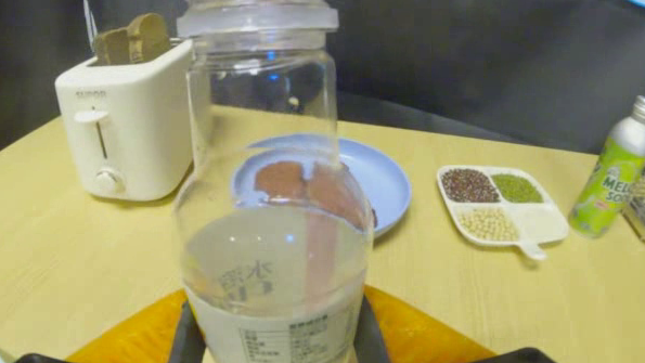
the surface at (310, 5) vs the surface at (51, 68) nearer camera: the surface at (310, 5)
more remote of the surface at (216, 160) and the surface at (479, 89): the surface at (479, 89)
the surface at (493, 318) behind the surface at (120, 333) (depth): 164 mm
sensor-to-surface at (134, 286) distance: 266 mm
